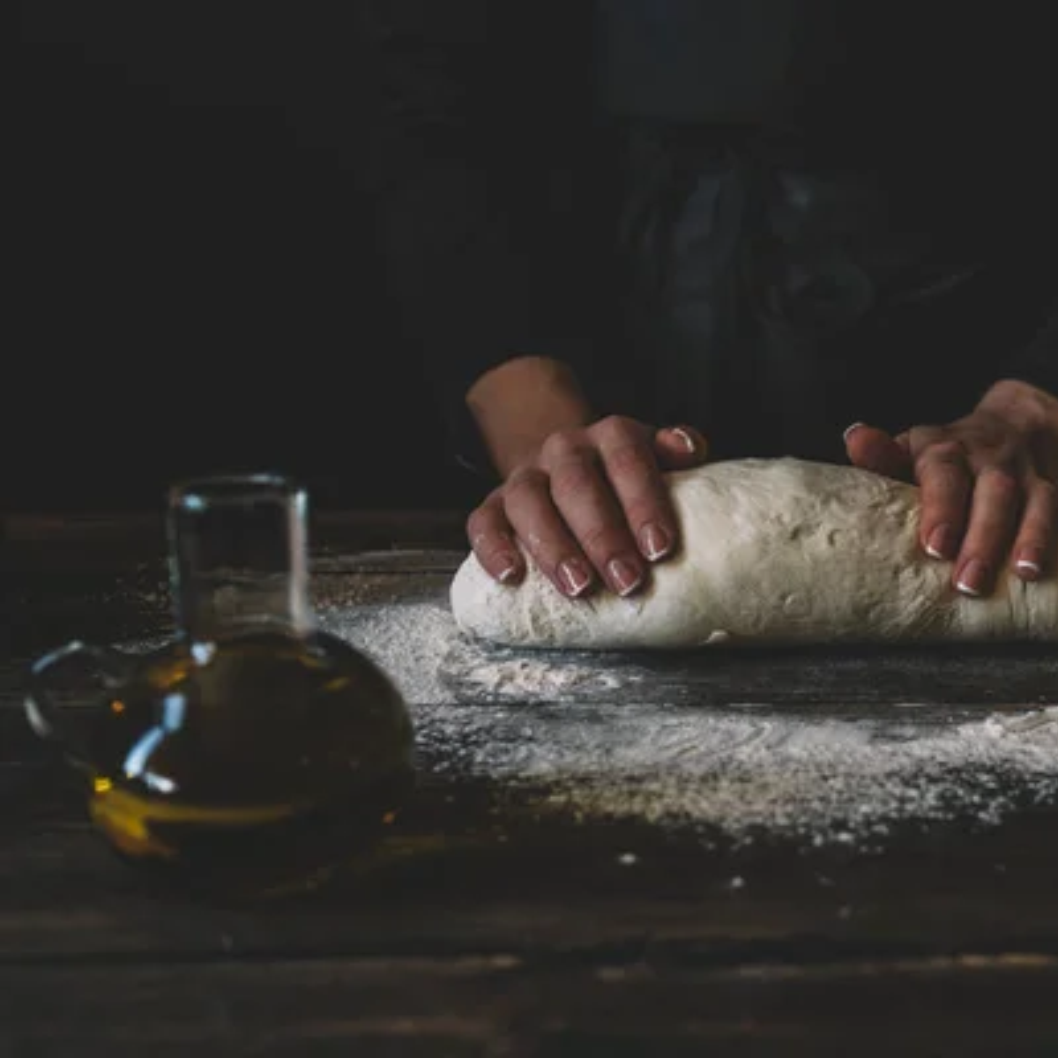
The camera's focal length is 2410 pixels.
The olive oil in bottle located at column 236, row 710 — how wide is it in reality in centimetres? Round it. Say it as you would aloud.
Thirteen centimetres
